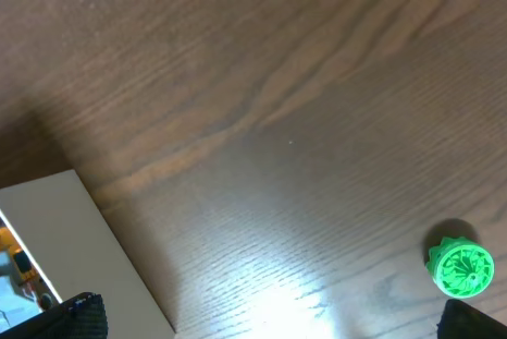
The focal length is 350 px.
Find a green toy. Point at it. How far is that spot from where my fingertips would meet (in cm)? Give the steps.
Where the fingertips would meet: at (266, 324), depth ≈ 9.5 cm
Green toy: at (460, 263), depth ≈ 30.7 cm
Ahead = object depth - fingertip depth = 30.7 - 9.5 = 21.2 cm
Right of the fingertips ≈ 16.9 cm
Down from the fingertips ≈ 2.5 cm
Straight-line distance = √(ahead² + right² + down²) = √(21.2² + 16.9² + 2.5²) = 27.2 cm
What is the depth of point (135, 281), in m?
0.327
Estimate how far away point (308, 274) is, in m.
0.337
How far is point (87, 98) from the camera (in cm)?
30.5
